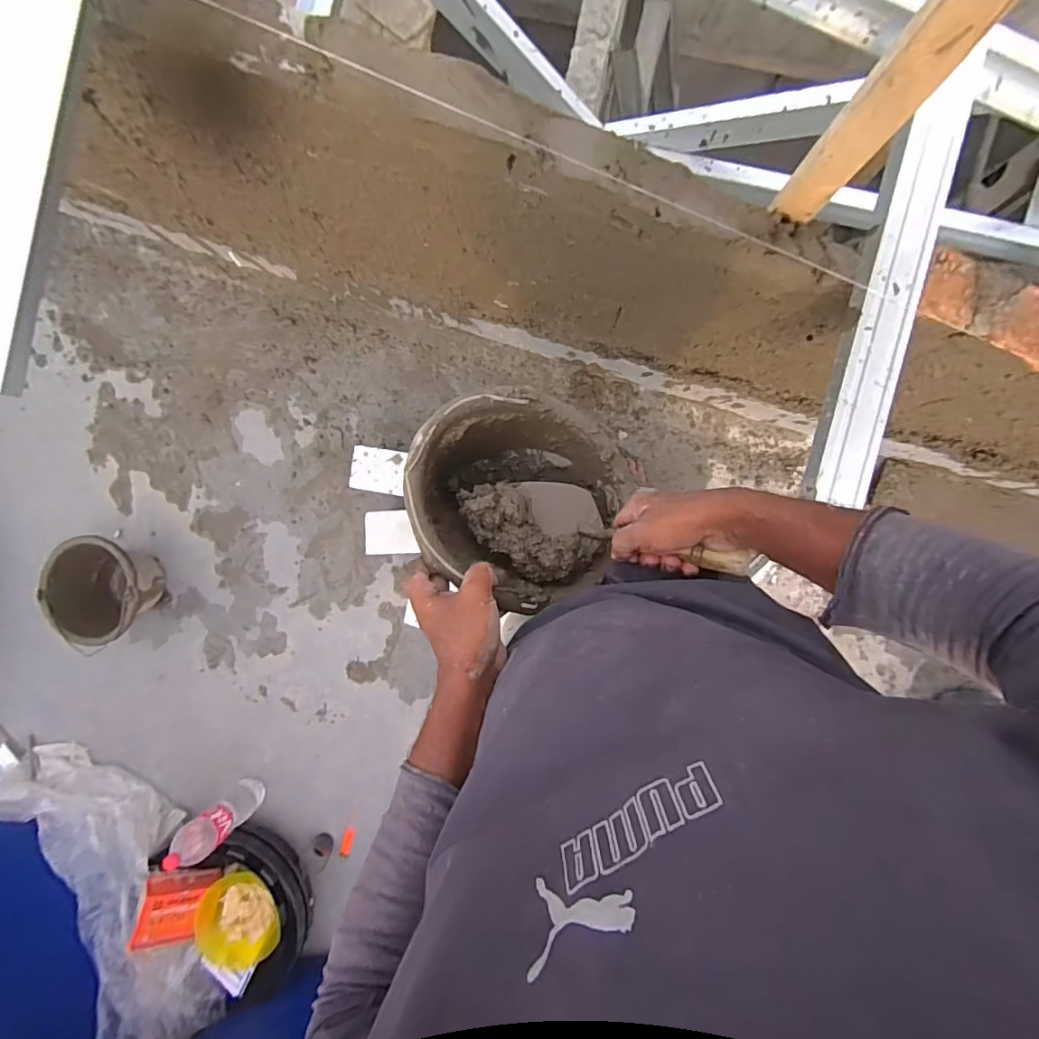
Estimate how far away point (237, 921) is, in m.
1.299
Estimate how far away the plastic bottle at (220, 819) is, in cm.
124.4
